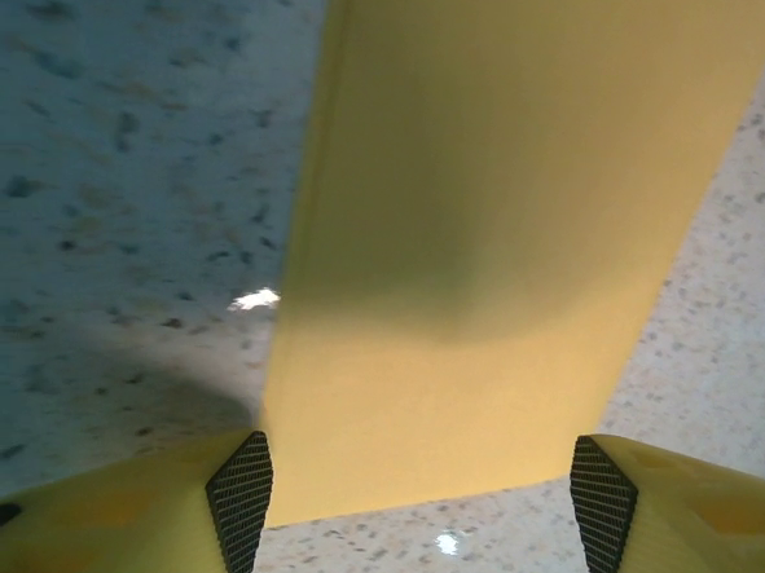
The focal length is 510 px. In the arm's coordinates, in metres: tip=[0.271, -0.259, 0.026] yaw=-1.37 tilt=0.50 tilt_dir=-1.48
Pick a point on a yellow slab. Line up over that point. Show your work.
Yellow slab: at (524, 122)
Spot straight below the gripper: (384, 399)
Gap right in the picture ≈ 0.029 m
Gap up in the picture ≈ 0.054 m
Picture right, in the arm's axes = (cos(yaw), sin(yaw)) = (cos(-1.37), sin(-1.37)) = (0.199, -0.980)
Picture up, in the arm's axes = (-sin(yaw), cos(yaw)) = (0.980, 0.199)
Move = gap right * picture right + gap up * picture up = 0.029 * (0.199, -0.980) + 0.054 * (0.980, 0.199) = (0.059, -0.018) m
Goal = tip + move = (0.271, -0.259) + (0.059, -0.018) = (0.330, -0.277) m
Distance to move = sqrt(0.059^2 + (-0.018)^2) = 0.062 m
Lined up to begin with (within 0.02 m)? 0.062 >= 0.02, so no
